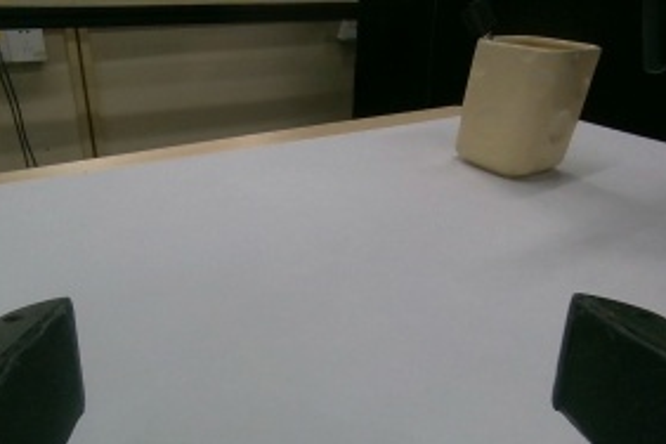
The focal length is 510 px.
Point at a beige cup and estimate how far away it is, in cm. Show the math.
Pixel: (525, 102)
Edges: (465, 90), (580, 117)
Size in the image = sqrt((580 - 465)^2 + (117 - 90)^2) = 118 px
Actual size: about 10.2 cm
Distance from the camera = focal length * actual size / size in the image = 510 * 10.2 / 118 = 44.1 cm
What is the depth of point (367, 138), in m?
0.558
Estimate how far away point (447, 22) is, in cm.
136.7
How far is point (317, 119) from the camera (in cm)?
189.8
